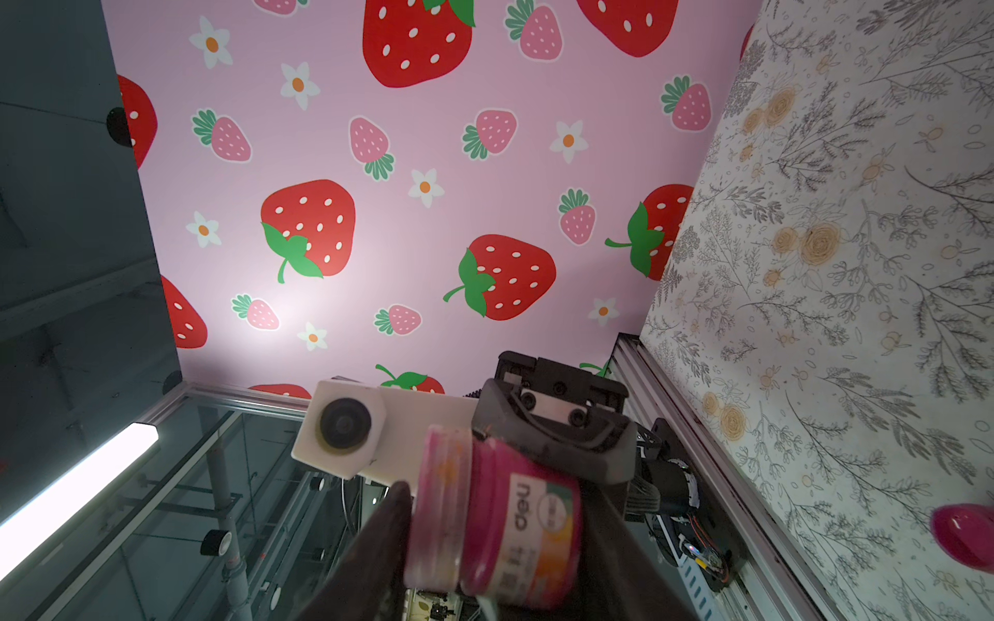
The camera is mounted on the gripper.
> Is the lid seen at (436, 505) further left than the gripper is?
Yes
